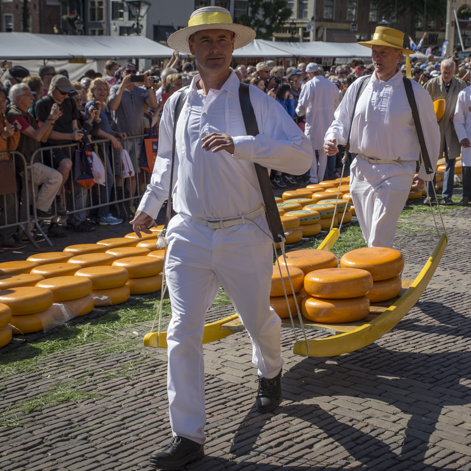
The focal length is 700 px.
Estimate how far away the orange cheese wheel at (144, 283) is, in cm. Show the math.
Opposite edges: (126, 285), (162, 278)
Real span ~ 36.4 cm
Apparent span = sqrt((162 - 126)**2 + (285 - 278)**2) = 37 px
Distance from the camera = focal length * real span / apparent span = 700 * 36.4 / 37 = 688.6 cm
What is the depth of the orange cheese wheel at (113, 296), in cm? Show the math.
Opposite edges: (94, 299), (130, 293)
Real span ~ 34.4 cm
Apparent span = sqrt((130 - 94)**2 + (299 - 293)**2) = 36 px
Distance from the camera = focal length * real span / apparent span = 700 * 34.4 / 36 = 668.9 cm
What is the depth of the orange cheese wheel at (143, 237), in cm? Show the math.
Opposite edges: (124, 237), (157, 235)
Real span ~ 39.6 cm
Apparent span = sqrt((157 - 124)**2 + (237 - 235)**2) = 33 px
Distance from the camera = focal length * real span / apparent span = 700 * 39.6 / 33 = 840.0 cm
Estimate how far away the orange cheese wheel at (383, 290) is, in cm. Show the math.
Opposite edges: (366, 294), (401, 284)
Real span ~ 29.2 cm
Apparent span = sqrt((401 - 366)**2 + (294 - 284)**2) = 36 px
Distance from the camera = focal length * real span / apparent span = 700 * 29.2 / 36 = 567.8 cm
